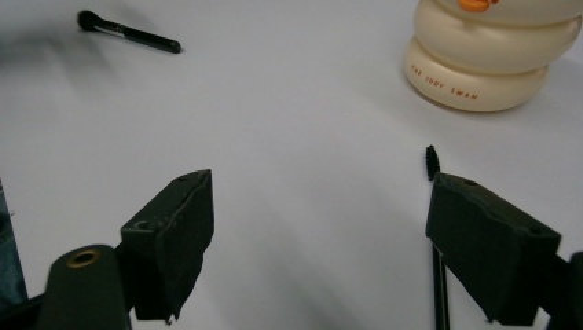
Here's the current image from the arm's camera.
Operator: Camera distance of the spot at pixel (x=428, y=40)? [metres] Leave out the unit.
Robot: 0.207
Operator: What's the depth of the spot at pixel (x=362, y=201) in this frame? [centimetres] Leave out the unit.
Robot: 17.8
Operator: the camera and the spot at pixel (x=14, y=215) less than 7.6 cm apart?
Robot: No.
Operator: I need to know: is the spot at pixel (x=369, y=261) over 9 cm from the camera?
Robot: Yes.
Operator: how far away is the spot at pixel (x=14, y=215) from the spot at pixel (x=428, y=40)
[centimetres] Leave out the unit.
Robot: 29.6
